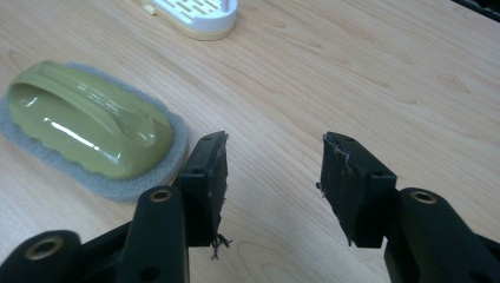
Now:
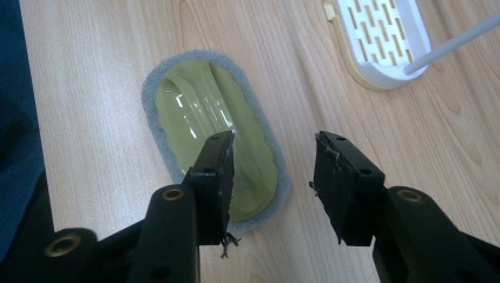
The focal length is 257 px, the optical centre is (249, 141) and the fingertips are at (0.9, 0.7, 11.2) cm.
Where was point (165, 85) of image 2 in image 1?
[16, 96]
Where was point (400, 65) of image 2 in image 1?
[217, 6]
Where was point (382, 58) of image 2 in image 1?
[201, 5]
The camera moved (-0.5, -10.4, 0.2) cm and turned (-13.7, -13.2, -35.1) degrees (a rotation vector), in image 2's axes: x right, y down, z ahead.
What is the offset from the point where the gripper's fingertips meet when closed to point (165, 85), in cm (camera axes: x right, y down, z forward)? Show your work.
Match in image 1: (16, 96)
Lens distortion: small
Corrected for the turn = (16, 96) rotated by (13.7, 13.2, 35.1) degrees = (163, -66)
Parallax in y = -66 − 85 = -151 px
Pixels from centre = -66 − 141 = -207 px
Depth = (focal length × move down − pixels from centre × move ahead) / parallax = (257 × (-10.4) − (-207) × 0.2) / (-151) = (-2672.8 − (-41.4)) / (-151) = -2631.4 / (-151) = 17.4 cm
Right of the camera = (x − centre x) × depth / focal length = (165 − 249) × 17.4 / 257 = -5.7 cm
Down from the camera = (y − centre y) × depth / focal length = (85 − 141) × 17.4 / 257 = -3.8 cm
From the fingertips = (right, down, depth) − fingertips = (-5.7, -3.8, 17.4) − (0.9, 0.7, 11.2) = (-6.6, -4.5, 6.2) cm
Is that point where the fingertips would close? no
